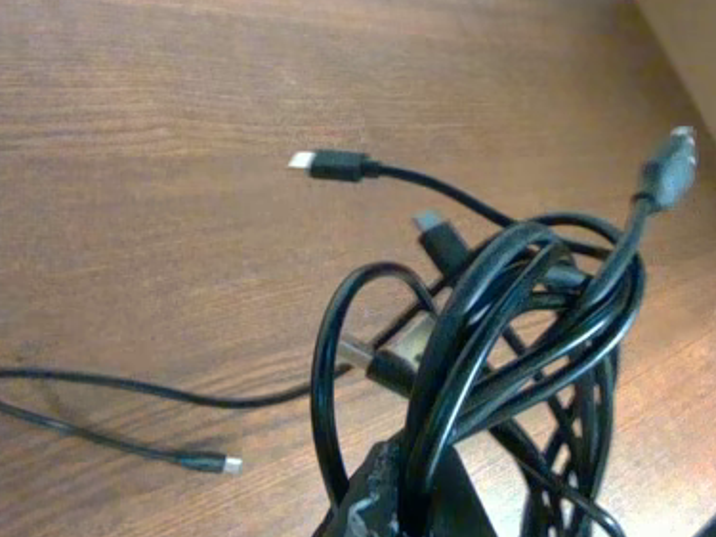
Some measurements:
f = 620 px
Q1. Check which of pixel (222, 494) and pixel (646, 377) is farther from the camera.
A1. pixel (646, 377)

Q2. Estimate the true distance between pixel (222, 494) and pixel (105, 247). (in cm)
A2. 13.4

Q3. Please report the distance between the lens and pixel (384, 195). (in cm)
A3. 44.0

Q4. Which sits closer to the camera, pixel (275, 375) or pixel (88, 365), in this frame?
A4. pixel (88, 365)

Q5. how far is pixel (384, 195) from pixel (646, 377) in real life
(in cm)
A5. 28.7

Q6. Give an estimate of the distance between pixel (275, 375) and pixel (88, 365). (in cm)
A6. 9.1

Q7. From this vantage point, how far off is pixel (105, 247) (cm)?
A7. 32.4

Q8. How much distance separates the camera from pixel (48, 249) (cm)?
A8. 30.9

